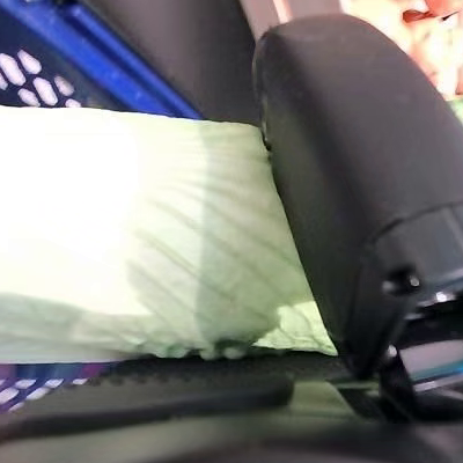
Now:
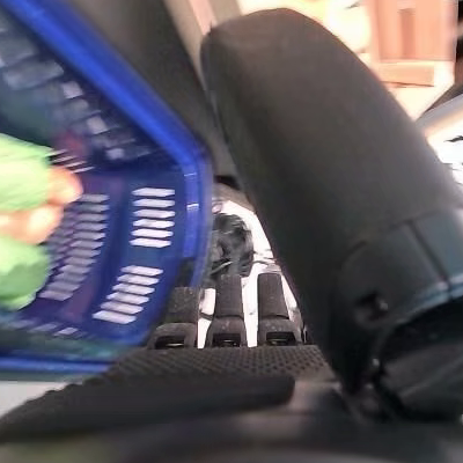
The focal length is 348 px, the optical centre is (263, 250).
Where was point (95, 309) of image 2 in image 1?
hidden
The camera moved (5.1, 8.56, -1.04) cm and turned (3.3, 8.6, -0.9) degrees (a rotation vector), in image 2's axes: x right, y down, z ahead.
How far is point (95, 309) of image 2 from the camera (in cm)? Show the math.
Same point in image 1: hidden, so can't triangulate
Estimated depth ≈ 44.6 cm
